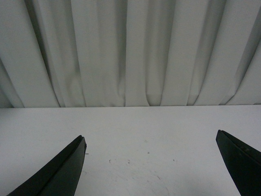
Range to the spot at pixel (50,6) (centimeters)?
The camera is 40.8 cm from the spot at pixel (50,6).
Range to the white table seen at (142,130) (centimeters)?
The camera is 50.7 cm from the white table seen at (142,130).
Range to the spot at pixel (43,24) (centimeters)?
The camera is 44.1 cm from the spot at pixel (43,24).
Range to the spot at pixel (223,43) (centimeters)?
The camera is 45.7 cm from the spot at pixel (223,43).
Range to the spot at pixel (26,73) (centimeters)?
The camera is 52.7 cm from the spot at pixel (26,73).
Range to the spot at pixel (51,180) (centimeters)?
The camera is 6.6 cm from the spot at pixel (51,180).
